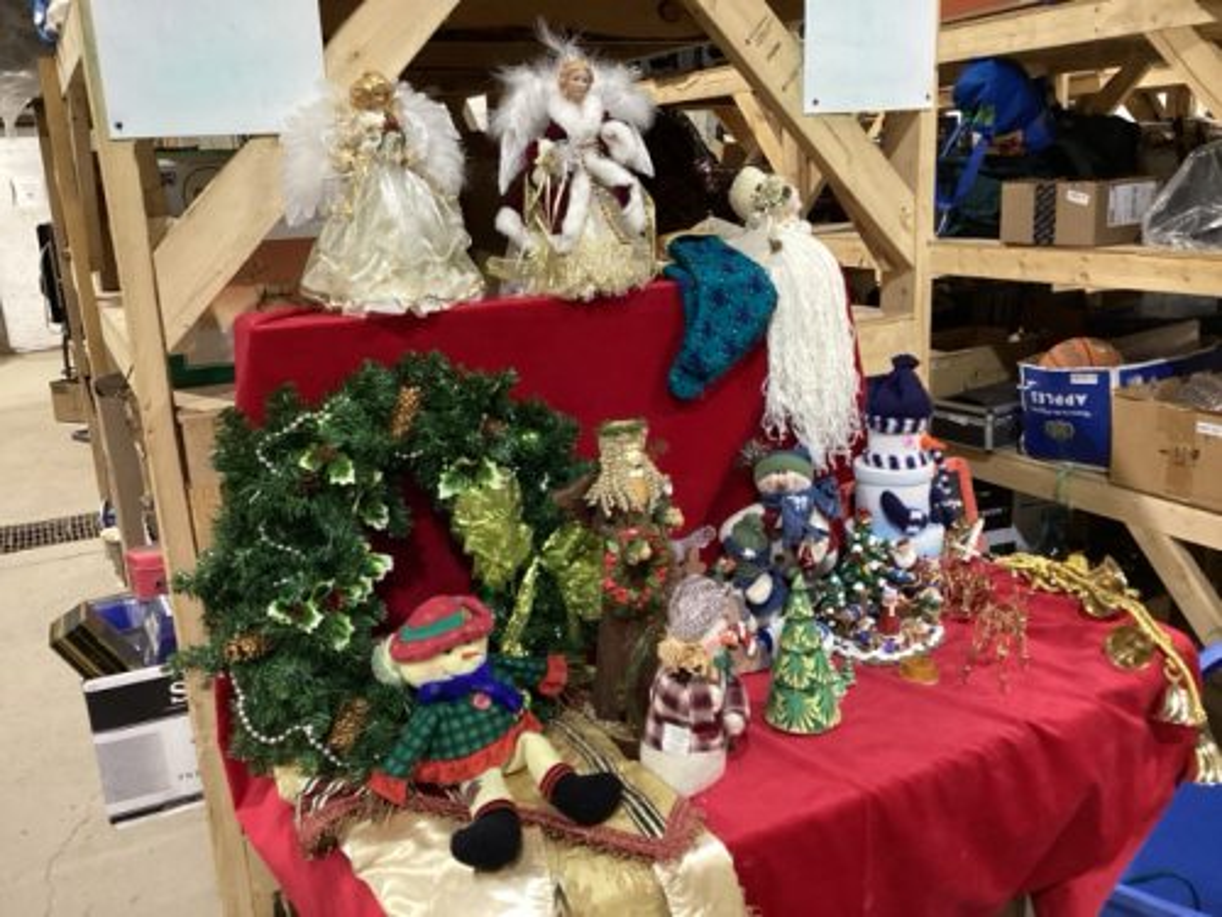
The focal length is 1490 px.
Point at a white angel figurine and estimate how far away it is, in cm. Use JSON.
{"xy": [573, 177], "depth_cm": 210.0}
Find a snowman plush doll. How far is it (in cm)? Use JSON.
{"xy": [477, 729], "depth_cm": 182.5}
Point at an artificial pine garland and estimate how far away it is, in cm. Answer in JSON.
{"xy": [331, 558], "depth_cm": 190.2}
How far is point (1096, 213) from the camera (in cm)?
289.2
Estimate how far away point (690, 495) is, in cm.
228.6
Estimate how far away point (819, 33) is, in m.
2.386
